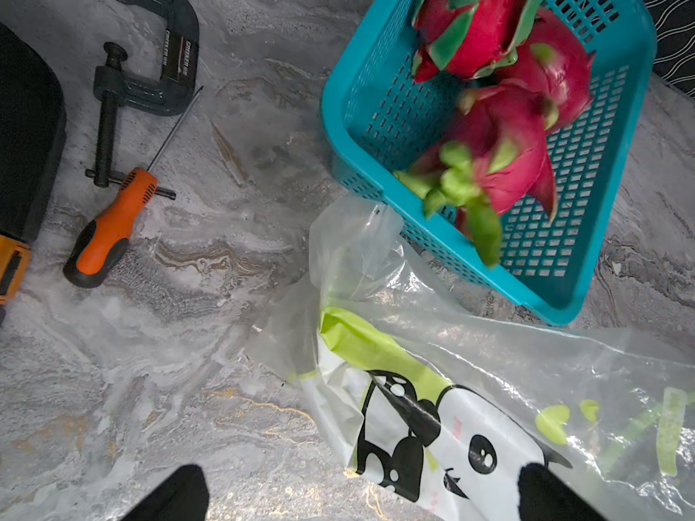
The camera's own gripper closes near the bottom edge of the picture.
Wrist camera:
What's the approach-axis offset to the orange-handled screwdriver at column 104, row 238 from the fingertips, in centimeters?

About 15.2 cm along the axis.

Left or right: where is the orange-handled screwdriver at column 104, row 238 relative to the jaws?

From what I can see, left.

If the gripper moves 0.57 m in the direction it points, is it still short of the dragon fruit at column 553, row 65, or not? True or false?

false

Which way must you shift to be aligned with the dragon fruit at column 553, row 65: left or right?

Going by the photo, right.

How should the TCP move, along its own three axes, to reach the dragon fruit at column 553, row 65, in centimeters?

You'd move 17.7 cm right, 12.0 cm up and 31.7 cm forward.

